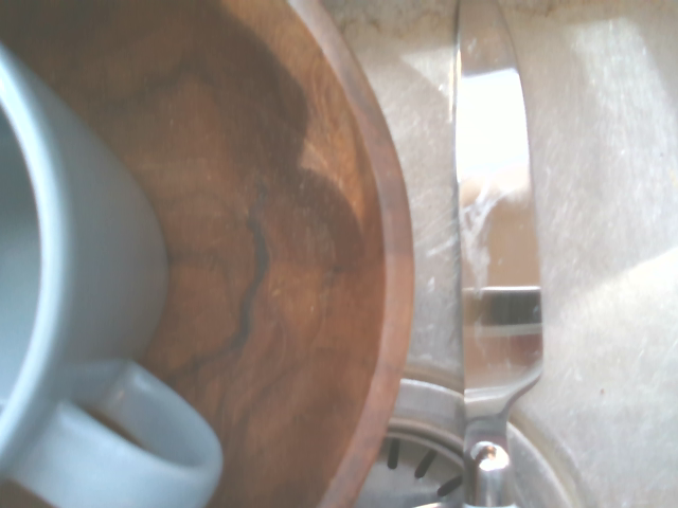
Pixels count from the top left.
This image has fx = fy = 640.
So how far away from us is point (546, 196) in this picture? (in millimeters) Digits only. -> 183
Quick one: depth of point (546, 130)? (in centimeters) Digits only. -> 18.3
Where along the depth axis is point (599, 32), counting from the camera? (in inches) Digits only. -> 7.2
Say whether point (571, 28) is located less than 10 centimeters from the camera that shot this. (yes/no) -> no
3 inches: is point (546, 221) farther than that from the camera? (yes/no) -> yes
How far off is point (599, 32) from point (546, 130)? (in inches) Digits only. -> 1.2
